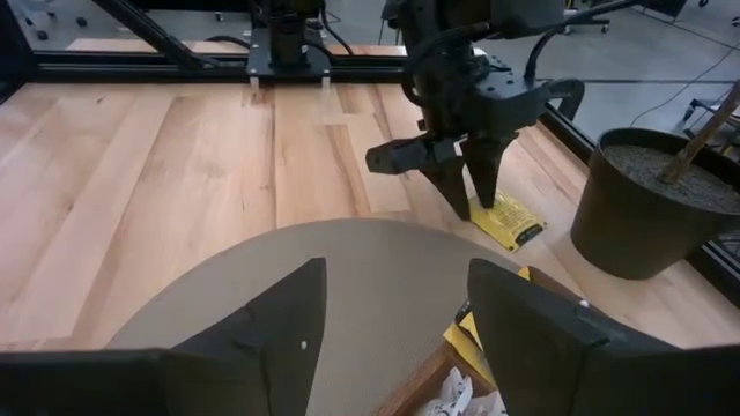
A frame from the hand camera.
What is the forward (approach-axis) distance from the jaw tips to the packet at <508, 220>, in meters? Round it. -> 0.25
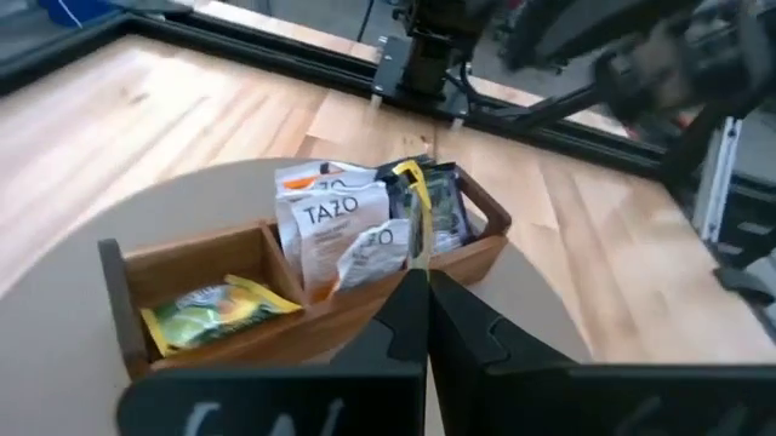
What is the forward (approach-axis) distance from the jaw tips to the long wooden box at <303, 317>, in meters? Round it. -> 0.08
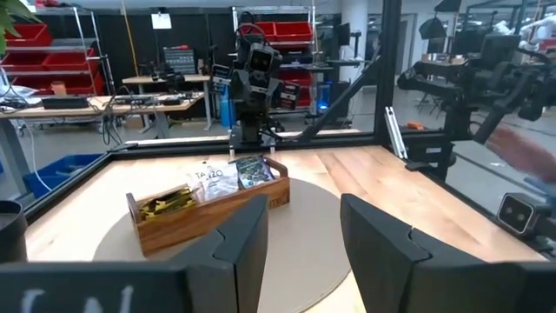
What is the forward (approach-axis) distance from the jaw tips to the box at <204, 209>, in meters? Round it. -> 0.25
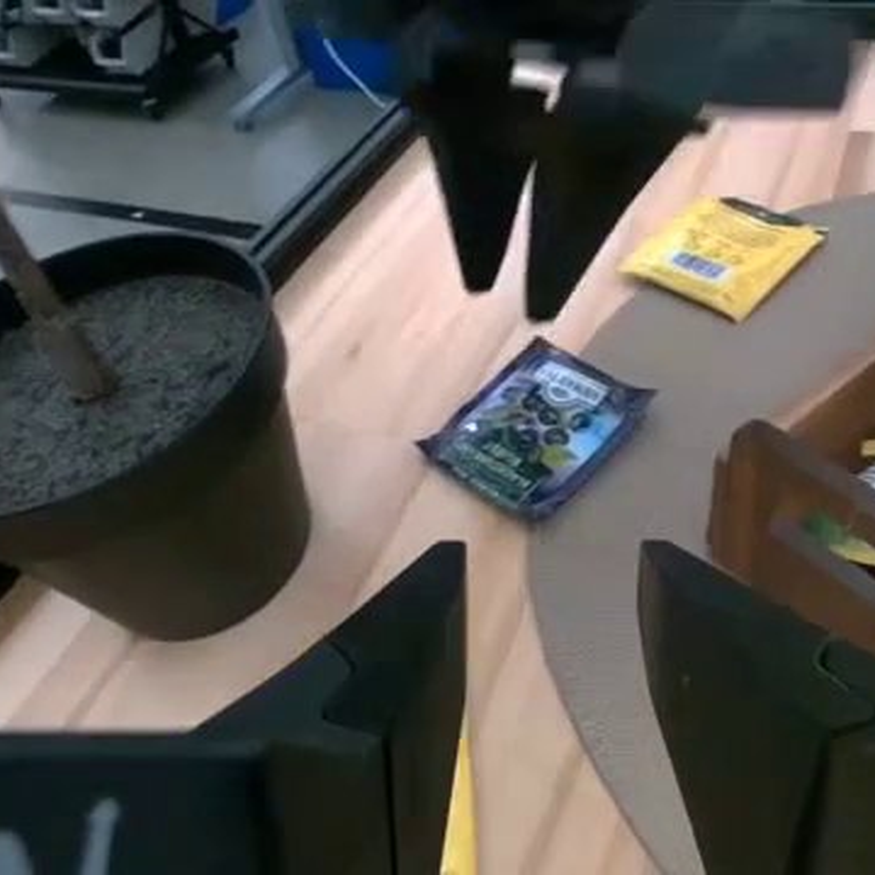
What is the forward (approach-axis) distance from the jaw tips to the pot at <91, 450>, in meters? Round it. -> 0.11
